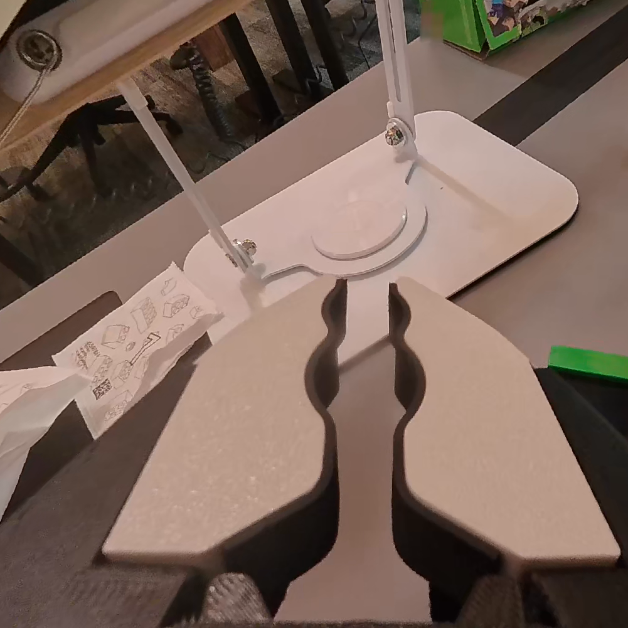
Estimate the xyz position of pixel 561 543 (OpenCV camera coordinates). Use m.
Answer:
(0.032, 0.030, 0.061)

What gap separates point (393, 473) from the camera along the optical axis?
2.88 inches

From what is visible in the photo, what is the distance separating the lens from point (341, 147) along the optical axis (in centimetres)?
39.9

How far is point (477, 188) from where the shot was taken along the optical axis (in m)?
0.305

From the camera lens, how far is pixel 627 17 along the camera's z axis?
0.369m

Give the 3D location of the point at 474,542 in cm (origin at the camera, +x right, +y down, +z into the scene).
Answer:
(2.1, 3.0, 6.3)

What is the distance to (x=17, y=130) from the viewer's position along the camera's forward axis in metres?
0.185

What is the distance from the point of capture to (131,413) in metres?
0.087

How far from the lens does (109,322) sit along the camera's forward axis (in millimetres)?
354

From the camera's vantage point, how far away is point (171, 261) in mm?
383

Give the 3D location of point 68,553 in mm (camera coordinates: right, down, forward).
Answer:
(-29, 30, 66)

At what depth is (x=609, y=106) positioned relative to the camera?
1.030 feet
